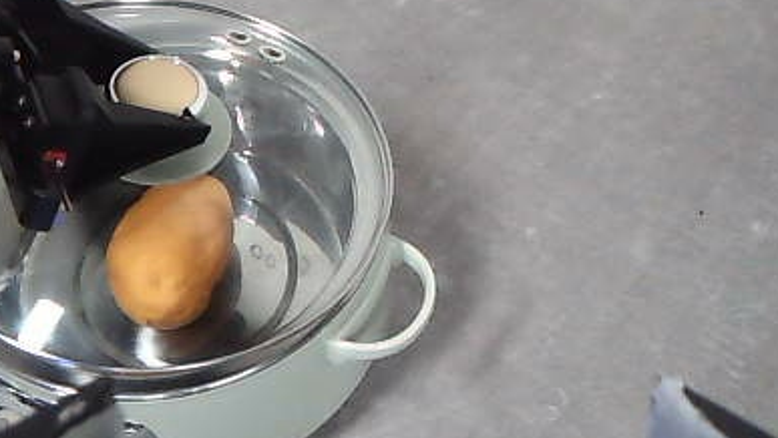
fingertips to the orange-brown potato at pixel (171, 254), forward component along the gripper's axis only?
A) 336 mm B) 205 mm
A

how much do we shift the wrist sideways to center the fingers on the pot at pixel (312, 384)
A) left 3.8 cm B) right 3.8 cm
A

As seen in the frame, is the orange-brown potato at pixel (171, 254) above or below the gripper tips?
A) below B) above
B

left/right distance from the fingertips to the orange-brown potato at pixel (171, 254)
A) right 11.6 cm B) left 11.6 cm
B

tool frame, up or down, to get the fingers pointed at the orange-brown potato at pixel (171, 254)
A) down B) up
A

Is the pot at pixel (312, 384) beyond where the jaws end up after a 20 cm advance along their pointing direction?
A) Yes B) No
A

